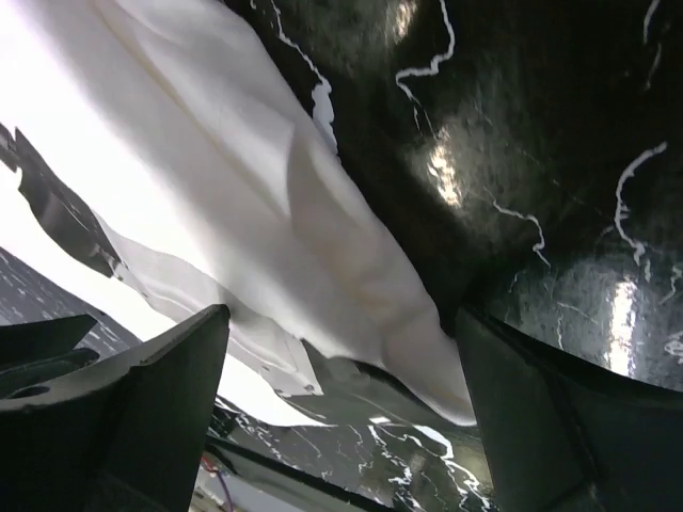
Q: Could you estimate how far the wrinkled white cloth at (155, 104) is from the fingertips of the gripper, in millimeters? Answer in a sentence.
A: The wrinkled white cloth lies roughly 87 millimetres from the fingertips.
